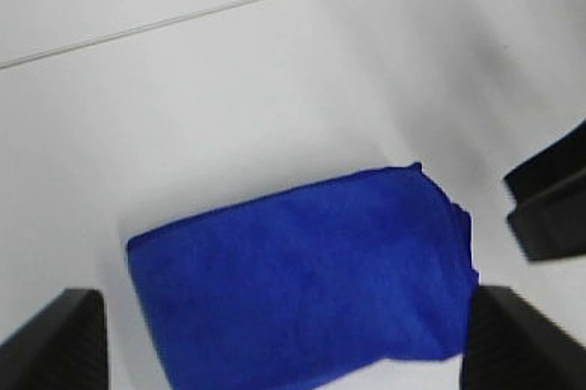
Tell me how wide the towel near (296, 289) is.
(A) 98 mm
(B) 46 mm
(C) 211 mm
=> A
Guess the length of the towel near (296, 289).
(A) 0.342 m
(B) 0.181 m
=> B
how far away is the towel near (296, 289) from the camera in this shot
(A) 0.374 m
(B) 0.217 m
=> A
